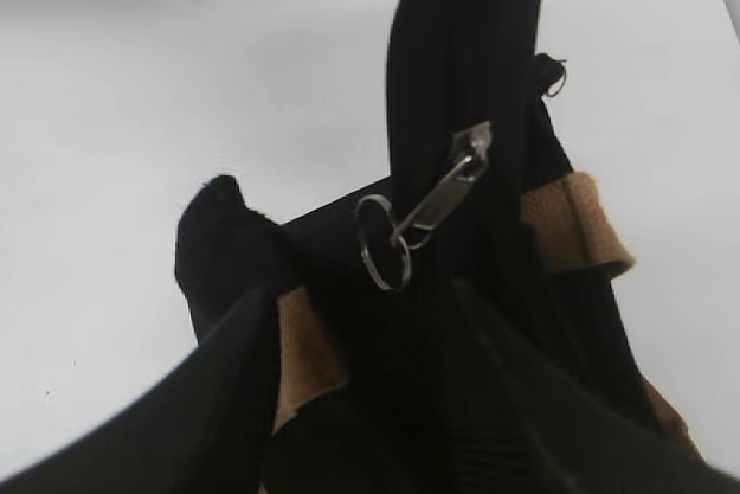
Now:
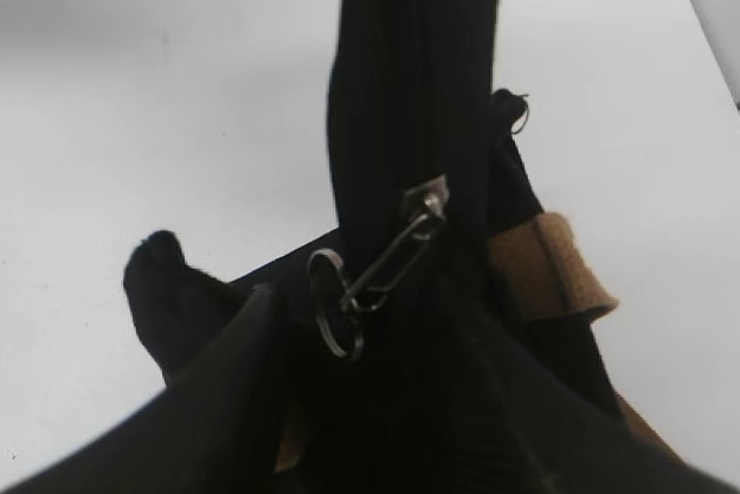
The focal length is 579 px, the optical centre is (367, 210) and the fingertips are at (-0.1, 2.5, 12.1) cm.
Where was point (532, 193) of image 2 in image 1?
[563, 153]
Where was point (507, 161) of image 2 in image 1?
[542, 119]
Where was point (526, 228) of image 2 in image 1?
[555, 185]
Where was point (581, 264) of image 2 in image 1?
[604, 221]
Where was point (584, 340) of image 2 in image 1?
[604, 295]
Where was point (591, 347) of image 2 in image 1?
[610, 303]
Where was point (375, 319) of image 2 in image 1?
[420, 256]
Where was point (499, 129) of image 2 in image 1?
[537, 90]
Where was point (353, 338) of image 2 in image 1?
[401, 271]
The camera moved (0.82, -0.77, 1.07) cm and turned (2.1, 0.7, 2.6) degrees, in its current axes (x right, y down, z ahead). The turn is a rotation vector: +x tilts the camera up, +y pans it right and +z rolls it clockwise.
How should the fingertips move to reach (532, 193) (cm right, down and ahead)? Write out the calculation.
Match in image 1: (563, 153)
Lens distortion: small
Without the rotation = (563, 153) rotated by (-2.1, -0.7, -2.6) degrees = (552, 166)
Disparity in y = 166 - 193 = -27 px
Pixels from centre = 166 - 210 = -44 px
Depth = (focal length * move down - pixels from centre * move ahead) / disparity = (579 * (-0.77) - (-44) * 1.07) / (-27) = (-445.83 - (-47.08)) / (-27) = -398.75 / (-27) = 14.8 cm
Right of the camera = (x - centre x) * depth / focal length = (532 - 367) * 14.8 / 579 = 4.2 cm
Down from the camera = (y - centre y) * depth / focal length = (193 - 210) * 14.8 / 579 = -0.4 cm
From the fingertips = (right, down, depth) - fingertips = (4.2, -0.4, 14.8) - (-0.1, 2.5, 12.1) = (4.3, -2.9, 2.7) cm
Between the fingers? no
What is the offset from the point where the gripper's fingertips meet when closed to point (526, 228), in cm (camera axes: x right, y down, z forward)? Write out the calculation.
Match in image 1: (555, 185)
Lens distortion: small
Without the rotation = (555, 185) rotated by (-2.1, -0.7, -2.6) degrees = (546, 198)
Disparity in y = 198 - 228 = -30 px
Pixels from centre = 198 - 210 = -12 px
Depth = (focal length * move down - pixels from centre * move ahead) / disparity = (579 * (-0.77) - (-12) * 1.07) / (-30) = (-445.83 - (-12.84)) / (-30) = -432.99 / (-30) = 14.4 cm
Right of the camera = (x - centre x) * depth / focal length = (526 - 367) * 14.4 / 579 = 4.0 cm
Down from the camera = (y - centre y) * depth / focal length = (228 - 210) * 14.4 / 579 = 0.4 cm
From the fingertips = (right, down, depth) - fingertips = (4.0, 0.4, 14.4) - (-0.1, 2.5, 12.1) = (4.1, -2.1, 2.3) cm
Between the fingers? no
